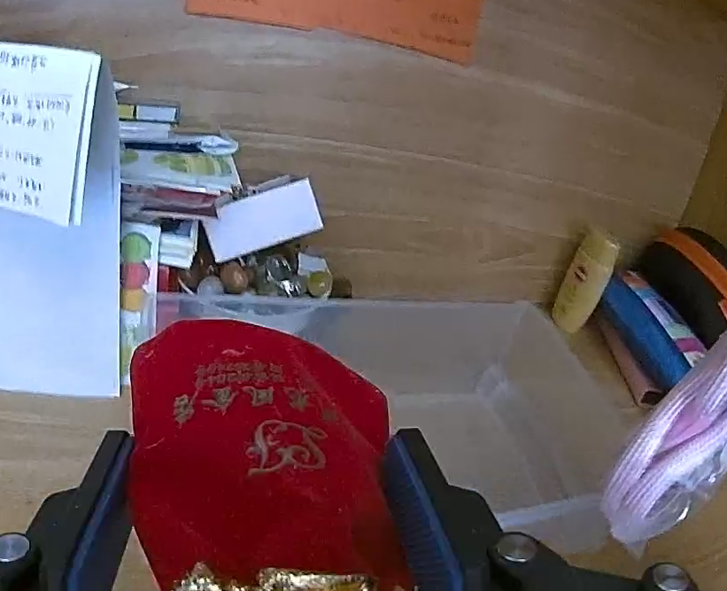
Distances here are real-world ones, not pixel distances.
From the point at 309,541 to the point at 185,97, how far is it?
0.33 m

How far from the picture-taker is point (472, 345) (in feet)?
1.22

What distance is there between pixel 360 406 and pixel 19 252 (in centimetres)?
21.3

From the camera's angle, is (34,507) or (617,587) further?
(34,507)

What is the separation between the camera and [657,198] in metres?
0.52

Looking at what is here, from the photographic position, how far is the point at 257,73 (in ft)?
1.14

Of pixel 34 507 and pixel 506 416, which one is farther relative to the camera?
pixel 506 416

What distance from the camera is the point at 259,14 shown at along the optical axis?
32.3cm

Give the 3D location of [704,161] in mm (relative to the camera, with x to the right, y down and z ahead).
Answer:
(383, -144, 504)

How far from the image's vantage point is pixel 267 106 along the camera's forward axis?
1.186 ft

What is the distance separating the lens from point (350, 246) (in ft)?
1.45

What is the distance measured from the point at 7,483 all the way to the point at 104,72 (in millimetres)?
212

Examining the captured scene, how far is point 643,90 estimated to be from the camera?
0.44 m

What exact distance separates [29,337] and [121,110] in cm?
14.4

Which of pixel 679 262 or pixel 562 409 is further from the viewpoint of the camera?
pixel 679 262

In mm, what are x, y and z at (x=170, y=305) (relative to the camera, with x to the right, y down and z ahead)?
(-104, 5, 282)

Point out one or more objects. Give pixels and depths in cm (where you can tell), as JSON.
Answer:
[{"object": "clear plastic box", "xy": [451, 403]}, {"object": "red pouch", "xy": [259, 440], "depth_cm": 9.8}, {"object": "desk", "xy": [16, 440], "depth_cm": 25.2}]

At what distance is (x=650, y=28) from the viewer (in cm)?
40.5
